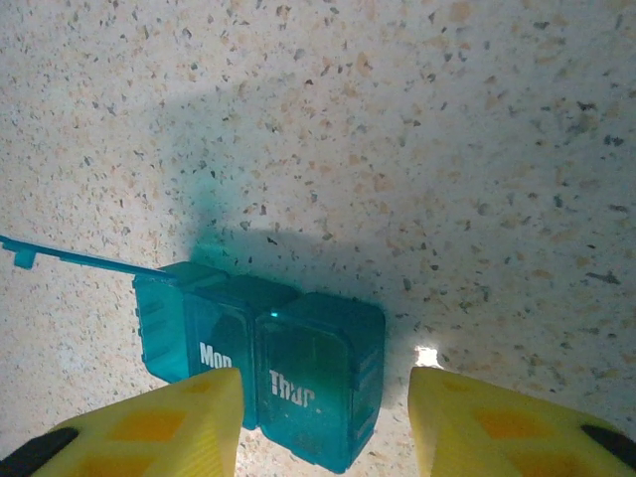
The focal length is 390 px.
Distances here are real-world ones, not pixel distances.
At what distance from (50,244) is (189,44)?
0.498 ft

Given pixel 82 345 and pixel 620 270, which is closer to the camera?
pixel 620 270

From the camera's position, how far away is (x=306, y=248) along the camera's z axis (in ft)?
0.384

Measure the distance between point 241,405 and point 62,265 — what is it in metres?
0.170

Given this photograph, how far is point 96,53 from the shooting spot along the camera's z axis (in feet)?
0.509

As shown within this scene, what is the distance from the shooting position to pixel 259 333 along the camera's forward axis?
4.13 inches

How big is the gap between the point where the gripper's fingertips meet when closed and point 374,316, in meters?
0.022

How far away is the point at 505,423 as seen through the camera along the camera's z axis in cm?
6.8

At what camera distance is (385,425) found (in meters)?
0.114

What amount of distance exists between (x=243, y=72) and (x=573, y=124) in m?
0.088

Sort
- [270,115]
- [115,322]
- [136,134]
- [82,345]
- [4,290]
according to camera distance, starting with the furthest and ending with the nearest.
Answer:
[4,290] > [82,345] > [115,322] > [136,134] > [270,115]

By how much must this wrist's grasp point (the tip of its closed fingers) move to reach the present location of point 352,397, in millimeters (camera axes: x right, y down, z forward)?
(7, 3, 1)

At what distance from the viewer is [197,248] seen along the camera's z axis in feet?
0.474

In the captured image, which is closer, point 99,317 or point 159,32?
point 159,32

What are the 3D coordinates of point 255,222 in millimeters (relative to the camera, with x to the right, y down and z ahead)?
(-21, -7, 126)

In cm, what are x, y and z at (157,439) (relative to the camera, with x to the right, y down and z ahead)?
(-2.7, 3.3, 6.4)

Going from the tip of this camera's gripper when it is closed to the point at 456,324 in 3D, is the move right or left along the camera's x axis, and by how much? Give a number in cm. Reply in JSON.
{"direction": "right", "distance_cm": 3.3}

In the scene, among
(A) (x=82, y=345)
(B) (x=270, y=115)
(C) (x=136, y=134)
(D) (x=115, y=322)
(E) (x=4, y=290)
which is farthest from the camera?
(E) (x=4, y=290)

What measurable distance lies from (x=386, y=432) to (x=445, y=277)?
0.171 ft

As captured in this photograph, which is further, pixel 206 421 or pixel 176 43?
pixel 176 43

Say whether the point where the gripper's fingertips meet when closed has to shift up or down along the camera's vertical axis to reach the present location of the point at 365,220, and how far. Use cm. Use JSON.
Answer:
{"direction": "up", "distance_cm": 4.1}

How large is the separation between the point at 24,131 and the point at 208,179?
0.140m

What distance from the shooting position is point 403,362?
0.349 ft

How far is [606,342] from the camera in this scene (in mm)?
80

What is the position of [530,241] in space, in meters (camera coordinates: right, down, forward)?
(0.046, 0.000, 0.084)

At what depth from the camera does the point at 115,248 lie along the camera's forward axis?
17.6 centimetres

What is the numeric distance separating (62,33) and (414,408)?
200mm
